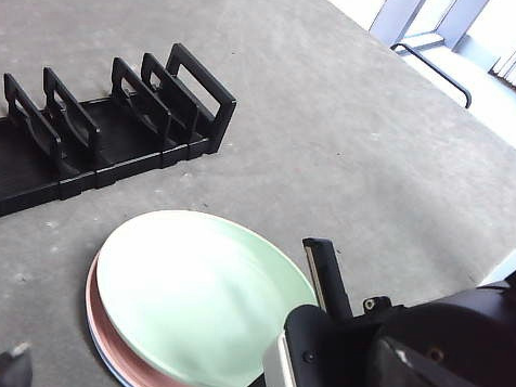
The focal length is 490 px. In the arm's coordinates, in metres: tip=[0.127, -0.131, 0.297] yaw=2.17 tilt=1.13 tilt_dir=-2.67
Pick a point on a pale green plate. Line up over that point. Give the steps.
Pale green plate: at (197, 292)
Where the gripper would land: below the image
Error right in the image ≈ 0.056 m
Error up in the image ≈ 0.213 m
Image right, in the arm's axes = (cos(yaw), sin(yaw)) = (cos(2.17), sin(2.17)) = (-0.564, 0.826)
Image up, in the arm's axes = (-sin(yaw), cos(yaw)) = (-0.826, -0.564)
Move = error right × image right + error up × image up = 0.056 × (-0.564, 0.826) + 0.213 × (-0.826, -0.564) = (-0.208, -0.074) m
New position = tip + move = (0.127, -0.131) + (-0.208, -0.074) = (-0.081, -0.205) m
Distance to move = √((-0.208)² + (-0.074)²) = 0.221 m
Lined up before moving (within 0.02 m)? 0.221 ≥ 0.02, so no
